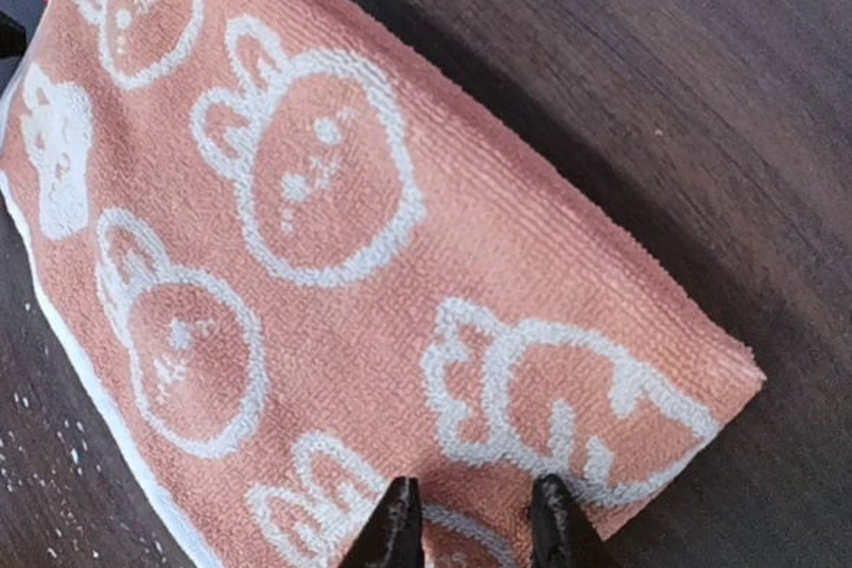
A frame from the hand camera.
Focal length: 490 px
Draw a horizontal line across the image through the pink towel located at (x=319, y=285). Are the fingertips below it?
yes

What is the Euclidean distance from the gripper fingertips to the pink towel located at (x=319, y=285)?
approx. 5.5 cm

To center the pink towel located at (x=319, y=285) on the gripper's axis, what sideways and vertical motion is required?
left: 3.2 cm, up: 4.0 cm

